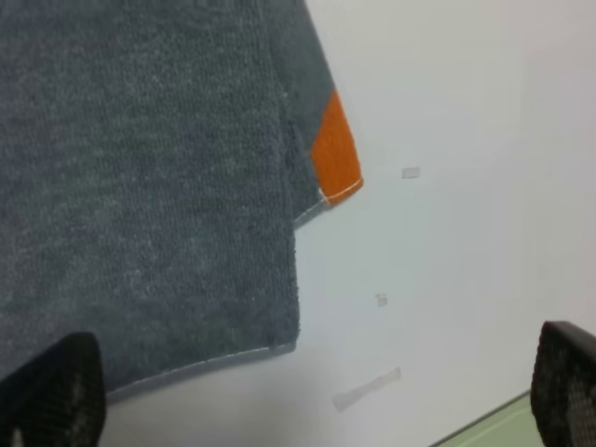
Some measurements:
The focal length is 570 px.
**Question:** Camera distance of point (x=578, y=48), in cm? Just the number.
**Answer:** 29.5

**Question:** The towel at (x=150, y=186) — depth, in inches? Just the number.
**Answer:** 9.1

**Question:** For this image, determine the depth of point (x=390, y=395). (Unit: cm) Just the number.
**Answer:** 31.6

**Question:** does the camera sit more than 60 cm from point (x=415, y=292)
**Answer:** no

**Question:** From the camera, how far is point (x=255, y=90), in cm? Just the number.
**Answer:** 23.4

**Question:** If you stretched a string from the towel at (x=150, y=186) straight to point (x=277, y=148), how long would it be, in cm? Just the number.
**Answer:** 5.5

